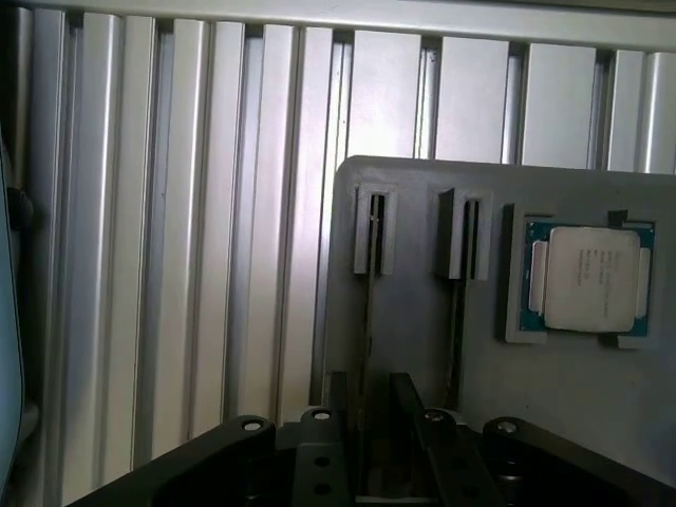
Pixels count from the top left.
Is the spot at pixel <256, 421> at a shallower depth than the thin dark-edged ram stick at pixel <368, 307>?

yes

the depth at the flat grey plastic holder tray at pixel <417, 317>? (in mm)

Close to 180 mm.

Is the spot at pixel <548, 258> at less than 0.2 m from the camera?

yes

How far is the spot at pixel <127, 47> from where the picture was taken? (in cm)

It's 18.4 cm away.

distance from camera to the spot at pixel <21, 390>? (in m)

Its depth is about 0.159 m.

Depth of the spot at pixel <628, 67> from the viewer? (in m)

The depth is 0.187 m.

